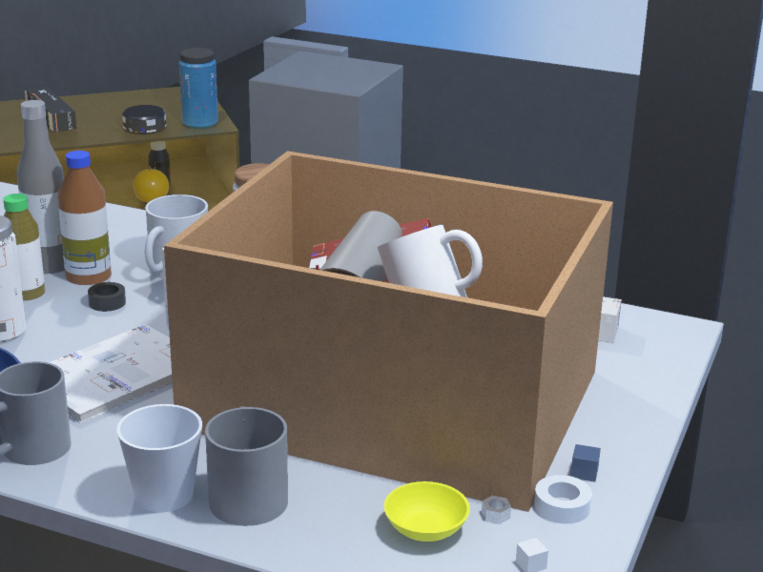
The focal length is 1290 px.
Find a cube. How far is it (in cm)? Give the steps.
Location: (531, 556)
Endpoints: (516, 554), (547, 554)
Apparent size = 547 - 516 = 31 px
Real size ≈ 2.9 cm
Distance from the camera = focal length × real size / apparent size = 1290 × 2.9 / 31 = 120.7 cm
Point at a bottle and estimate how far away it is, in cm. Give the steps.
Location: (26, 245)
Endpoints: (15, 194), (38, 296)
Apparent size = √((38 - 15)² + (296 - 194)²) = 105 px
Real size ≈ 13.9 cm
Distance from the camera = focal length × real size / apparent size = 1290 × 13.9 / 105 = 170.8 cm
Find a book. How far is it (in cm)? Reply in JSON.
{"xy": [115, 372], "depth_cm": 149.8}
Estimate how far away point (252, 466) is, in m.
1.233
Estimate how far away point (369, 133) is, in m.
3.967
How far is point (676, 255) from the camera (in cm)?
256.4
